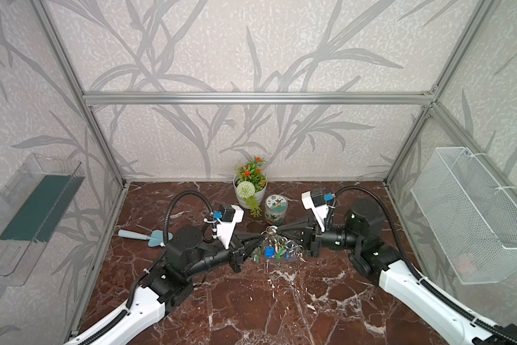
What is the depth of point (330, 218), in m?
0.63
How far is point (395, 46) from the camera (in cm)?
87.0
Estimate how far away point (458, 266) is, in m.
0.75
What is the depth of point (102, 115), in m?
1.04
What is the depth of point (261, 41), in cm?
85.9
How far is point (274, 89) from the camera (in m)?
0.97
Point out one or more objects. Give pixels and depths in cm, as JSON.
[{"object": "round green tin can", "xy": [276, 204], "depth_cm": 104.0}, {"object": "white wire mesh basket", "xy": [479, 247], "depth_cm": 78.4}, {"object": "potted flower plant", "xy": [250, 181], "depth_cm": 102.6}]
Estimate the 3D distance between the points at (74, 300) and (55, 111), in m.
0.61
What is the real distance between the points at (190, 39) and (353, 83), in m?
0.55
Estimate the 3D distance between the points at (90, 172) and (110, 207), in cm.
19.6
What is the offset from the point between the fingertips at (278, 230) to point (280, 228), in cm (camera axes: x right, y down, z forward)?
0.5, -0.6, -0.7
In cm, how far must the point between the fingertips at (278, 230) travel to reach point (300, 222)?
5.7
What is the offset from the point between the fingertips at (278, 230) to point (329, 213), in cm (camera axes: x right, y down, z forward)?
10.7, -4.3, -6.1
